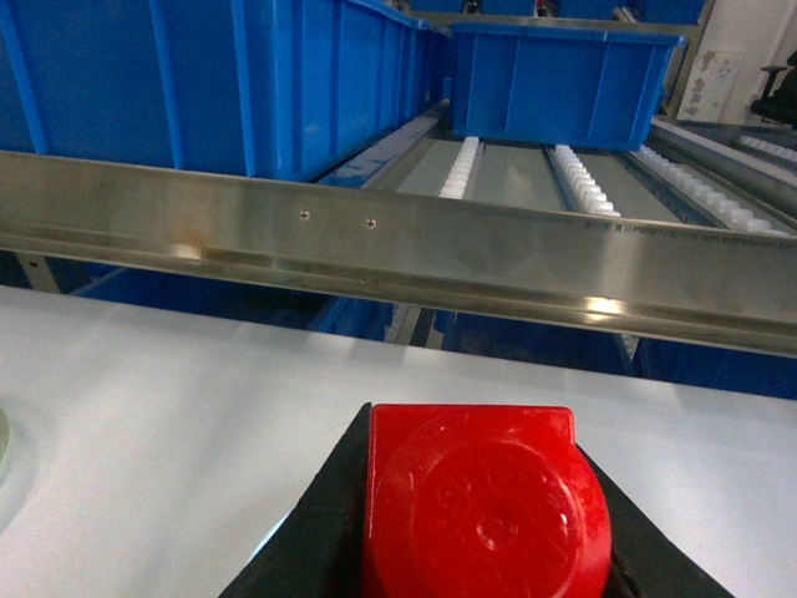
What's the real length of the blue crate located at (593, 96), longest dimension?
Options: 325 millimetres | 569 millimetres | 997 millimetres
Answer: 325 millimetres
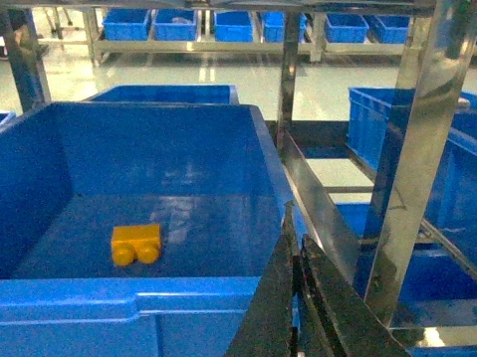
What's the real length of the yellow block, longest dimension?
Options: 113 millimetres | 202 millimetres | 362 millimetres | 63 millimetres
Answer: 63 millimetres
